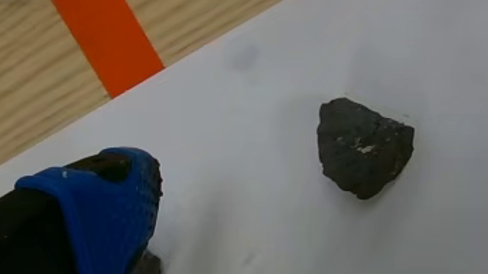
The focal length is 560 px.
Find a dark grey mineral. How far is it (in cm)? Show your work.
Location: (366, 149)
Opposite edges: (341, 187), (374, 112)
Size in the image = √((374 - 341)² + (187 - 112)²) = 82 px
Actual size ≈ 2.1 cm
Depth = focal length · actual size / size in the image = 560 · 2.1 / 82 = 14.3 cm
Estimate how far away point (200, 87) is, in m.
0.160
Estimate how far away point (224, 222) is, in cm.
17.1
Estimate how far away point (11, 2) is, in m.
0.159
